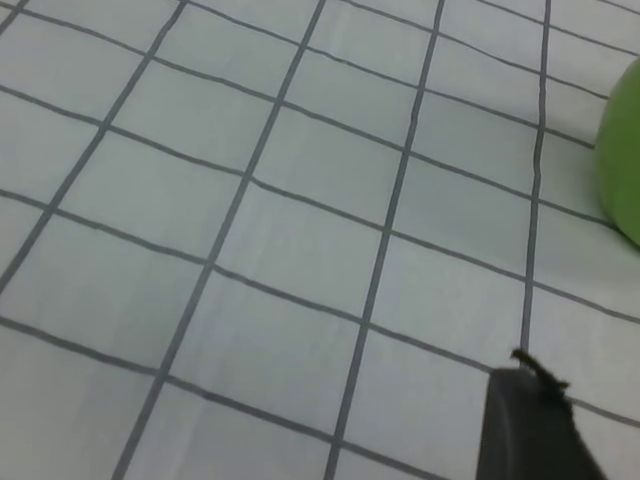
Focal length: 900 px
> Is it the case that pixel column 34, row 108 is closer to the camera than pixel column 443, row 476?
nope
> Work out whether pixel column 209, row 378 or pixel column 496, row 286 is the more distant one.
pixel column 496, row 286
> Estimate the camera's range to pixel column 368, row 332. Answer in mm.
263 millimeters
> how far is pixel column 312, row 220 from pixel column 34, row 108 in real life
Answer in mm.
95 millimeters
> What's the depth of pixel column 371, row 347 in this frame in mm?
259 millimeters
> Give the 3D distance separating pixel column 209, row 378 and pixel column 371, row 347. Answer in mm.
49 millimeters
> Where along the depth axis is pixel column 312, row 220, counting from the camera in mm?
284 millimeters
